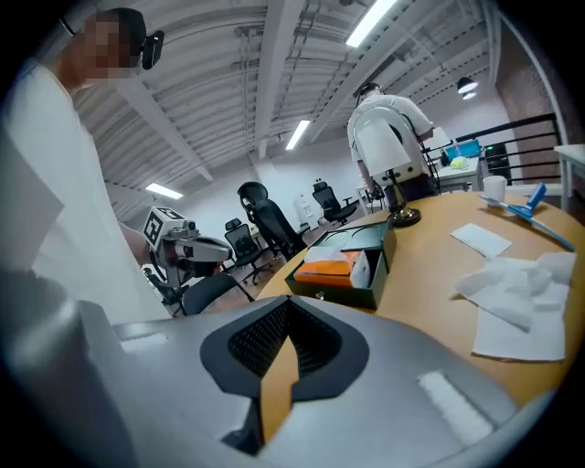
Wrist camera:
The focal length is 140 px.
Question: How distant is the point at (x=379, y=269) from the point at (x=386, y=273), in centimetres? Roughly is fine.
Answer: Looks like 6 cm.

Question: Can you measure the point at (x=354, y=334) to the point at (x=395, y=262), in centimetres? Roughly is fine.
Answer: roughly 36 cm

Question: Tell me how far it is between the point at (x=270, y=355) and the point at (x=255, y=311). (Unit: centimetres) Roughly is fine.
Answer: Just about 4 cm.

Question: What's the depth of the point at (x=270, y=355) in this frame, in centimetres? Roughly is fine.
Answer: It's 8 cm away.

